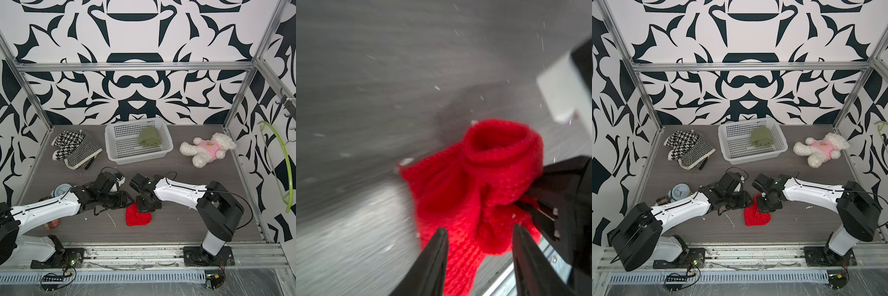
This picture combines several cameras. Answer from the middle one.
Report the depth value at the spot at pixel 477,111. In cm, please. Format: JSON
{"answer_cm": 16.8}
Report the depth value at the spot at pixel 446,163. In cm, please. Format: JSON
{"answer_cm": 14.2}
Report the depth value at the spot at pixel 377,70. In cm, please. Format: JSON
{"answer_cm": 12.5}
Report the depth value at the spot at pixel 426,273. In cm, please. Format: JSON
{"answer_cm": 6.8}
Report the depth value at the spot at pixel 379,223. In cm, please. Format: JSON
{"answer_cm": 14.1}
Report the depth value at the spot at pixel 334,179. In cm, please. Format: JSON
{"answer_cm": 12.5}
